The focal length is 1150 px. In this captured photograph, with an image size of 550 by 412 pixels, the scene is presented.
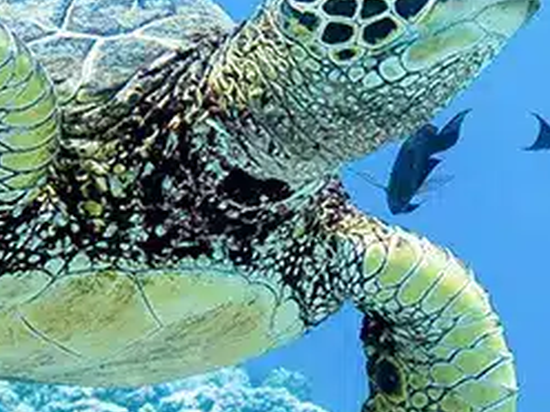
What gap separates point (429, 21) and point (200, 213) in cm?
85

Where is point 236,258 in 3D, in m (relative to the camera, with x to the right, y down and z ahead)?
(-0.12, 0.15, 3.35)

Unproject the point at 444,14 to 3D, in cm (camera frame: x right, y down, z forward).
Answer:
(40, -45, 274)

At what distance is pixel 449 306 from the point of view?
3.61 m

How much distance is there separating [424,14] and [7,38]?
967 millimetres

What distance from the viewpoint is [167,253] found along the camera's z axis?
127 inches

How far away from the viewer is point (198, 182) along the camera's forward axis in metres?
3.13

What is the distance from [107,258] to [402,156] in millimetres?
2449

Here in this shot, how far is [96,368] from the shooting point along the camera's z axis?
4.12 meters

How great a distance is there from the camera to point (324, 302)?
3.74 metres

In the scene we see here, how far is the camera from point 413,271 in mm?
3513

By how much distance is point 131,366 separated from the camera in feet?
13.7

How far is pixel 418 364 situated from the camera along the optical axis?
3835 mm

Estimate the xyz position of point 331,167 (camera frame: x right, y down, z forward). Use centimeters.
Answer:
(16, -11, 324)

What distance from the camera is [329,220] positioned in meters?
3.55
